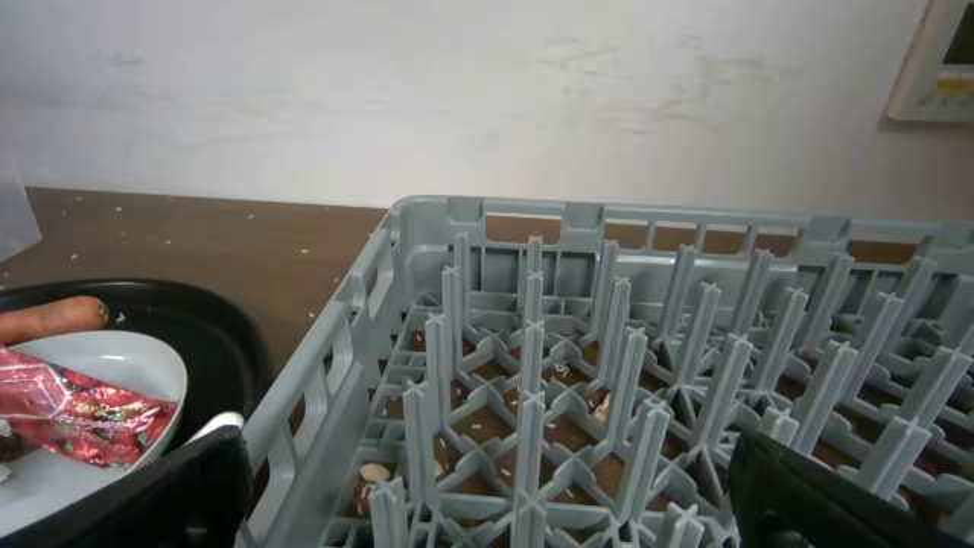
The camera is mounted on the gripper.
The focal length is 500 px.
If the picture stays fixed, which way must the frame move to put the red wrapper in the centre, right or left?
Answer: Left
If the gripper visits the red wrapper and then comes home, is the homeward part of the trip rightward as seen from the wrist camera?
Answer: Yes
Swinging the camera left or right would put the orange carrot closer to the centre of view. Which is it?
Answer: Left
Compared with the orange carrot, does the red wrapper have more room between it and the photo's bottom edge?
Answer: No
